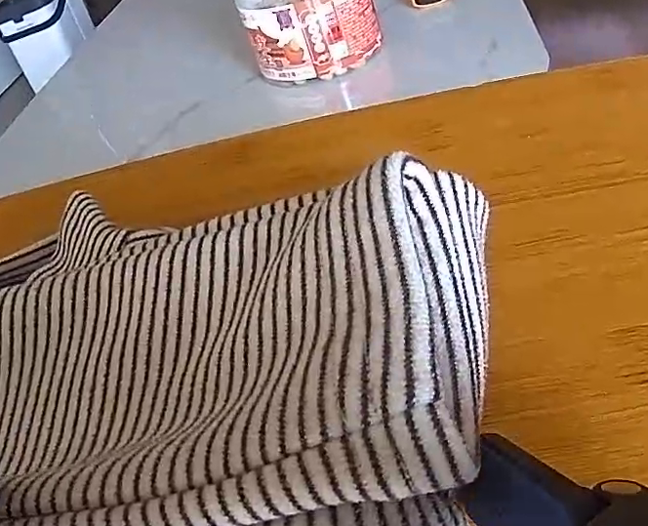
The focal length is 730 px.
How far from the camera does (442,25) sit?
65.4 centimetres

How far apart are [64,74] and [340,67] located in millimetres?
452

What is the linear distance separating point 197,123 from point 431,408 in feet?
1.783

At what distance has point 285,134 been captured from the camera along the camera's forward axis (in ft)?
1.022

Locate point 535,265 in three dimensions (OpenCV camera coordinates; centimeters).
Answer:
(6.2, 0.1, 20.7)

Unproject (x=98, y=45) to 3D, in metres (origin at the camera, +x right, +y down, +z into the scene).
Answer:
(-0.308, -0.306, 0.950)

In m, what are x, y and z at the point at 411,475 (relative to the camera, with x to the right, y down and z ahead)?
(0.016, 0.038, 0.127)

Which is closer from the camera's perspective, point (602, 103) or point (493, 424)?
point (493, 424)

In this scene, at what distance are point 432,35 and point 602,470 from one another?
1.816 ft

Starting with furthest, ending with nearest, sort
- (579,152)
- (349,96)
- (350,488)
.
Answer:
(349,96)
(579,152)
(350,488)

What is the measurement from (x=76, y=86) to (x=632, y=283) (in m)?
0.786

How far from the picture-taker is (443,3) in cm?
70.1

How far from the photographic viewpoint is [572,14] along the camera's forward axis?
1.556m

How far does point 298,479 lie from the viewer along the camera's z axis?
128mm

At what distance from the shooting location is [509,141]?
0.260 metres

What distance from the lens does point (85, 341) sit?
6.45 inches

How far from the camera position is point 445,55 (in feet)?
1.974

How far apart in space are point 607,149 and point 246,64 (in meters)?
0.530

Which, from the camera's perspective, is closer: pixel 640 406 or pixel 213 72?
pixel 640 406

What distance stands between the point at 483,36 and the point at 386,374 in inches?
21.14

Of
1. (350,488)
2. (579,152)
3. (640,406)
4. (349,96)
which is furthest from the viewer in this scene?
(349,96)

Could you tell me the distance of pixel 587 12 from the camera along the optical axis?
1.545 meters

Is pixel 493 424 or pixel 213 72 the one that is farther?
pixel 213 72
